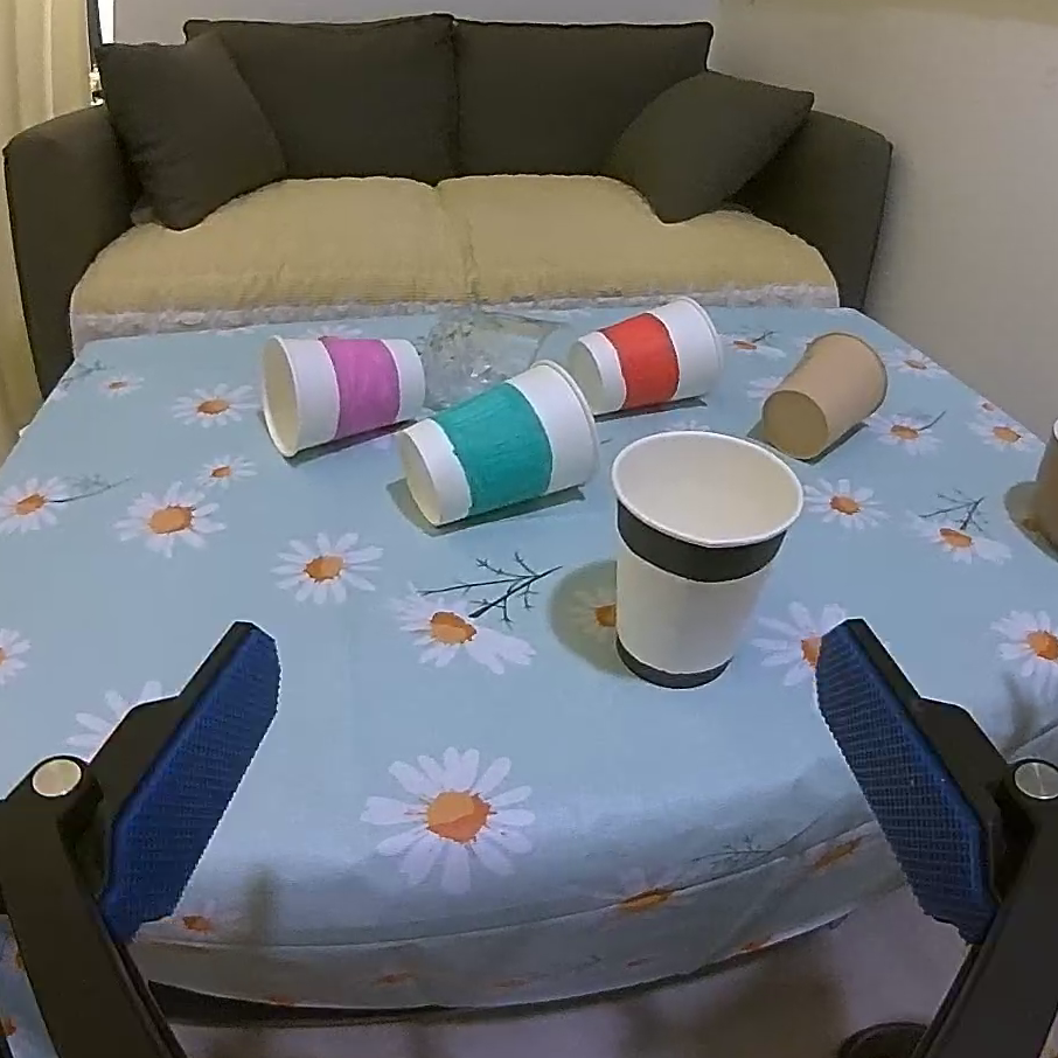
> To check whether a tray fits between them, you run a ruler from the teal-banded cup at x=526, y=440 toward the brown paper cup at x=830, y=394. Which way in the picture does it point, right or left? Answer in JSON.
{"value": "right"}
> If some code reports x(the brown paper cup at x=830, y=394) > x(the teal-banded cup at x=526, y=440) for this photo, which way across the image, right or left, does its x-axis run? Answer in JSON.
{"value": "right"}
